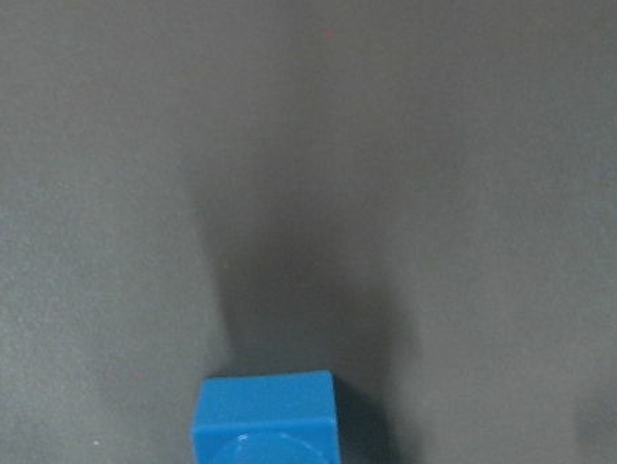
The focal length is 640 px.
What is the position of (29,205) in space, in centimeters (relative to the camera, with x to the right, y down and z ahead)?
(-6.2, -0.6, 14.0)

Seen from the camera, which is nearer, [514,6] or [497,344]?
[514,6]

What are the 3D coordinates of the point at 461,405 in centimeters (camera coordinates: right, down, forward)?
(3.8, 4.3, 16.2)

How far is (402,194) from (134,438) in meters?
0.092

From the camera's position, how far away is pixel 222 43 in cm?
12.8

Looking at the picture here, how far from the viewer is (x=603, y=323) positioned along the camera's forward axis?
15.4cm

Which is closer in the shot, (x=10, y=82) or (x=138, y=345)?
(x=10, y=82)

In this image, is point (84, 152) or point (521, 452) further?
point (521, 452)

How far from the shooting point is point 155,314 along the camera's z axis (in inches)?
5.94

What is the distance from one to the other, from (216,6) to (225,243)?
5.1 cm

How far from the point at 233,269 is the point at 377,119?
0.047 meters

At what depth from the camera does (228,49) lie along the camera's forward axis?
0.129m

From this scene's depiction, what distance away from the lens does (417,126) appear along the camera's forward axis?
13.5 cm

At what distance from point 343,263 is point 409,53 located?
4.8cm

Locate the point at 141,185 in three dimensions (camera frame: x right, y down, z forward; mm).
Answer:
(-37, -10, 139)

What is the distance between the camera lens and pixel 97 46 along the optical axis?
0.128 meters

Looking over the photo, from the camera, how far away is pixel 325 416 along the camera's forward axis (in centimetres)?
14.3

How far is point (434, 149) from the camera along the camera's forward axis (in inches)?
5.41

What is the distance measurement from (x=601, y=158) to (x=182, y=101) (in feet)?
0.293

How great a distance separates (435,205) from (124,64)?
7.2 cm

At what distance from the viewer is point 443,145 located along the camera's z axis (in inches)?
5.40
